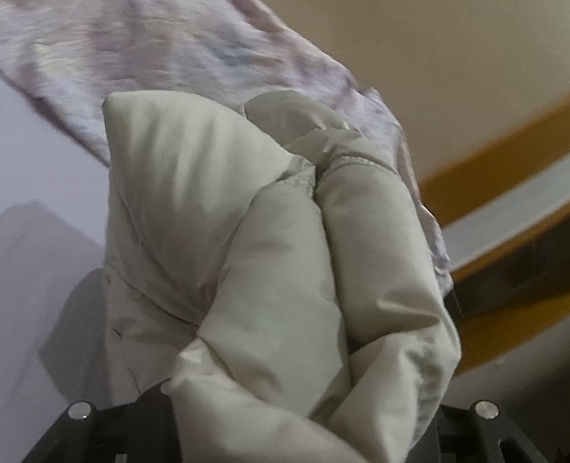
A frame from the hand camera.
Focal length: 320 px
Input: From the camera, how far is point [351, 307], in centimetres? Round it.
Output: 8 cm
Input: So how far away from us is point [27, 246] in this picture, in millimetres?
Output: 196 mm
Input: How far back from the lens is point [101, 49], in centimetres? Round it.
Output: 31 cm
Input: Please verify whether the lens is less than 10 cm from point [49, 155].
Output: no
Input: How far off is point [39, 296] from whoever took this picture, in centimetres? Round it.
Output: 19 cm
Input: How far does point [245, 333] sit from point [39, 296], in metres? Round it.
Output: 0.23 m
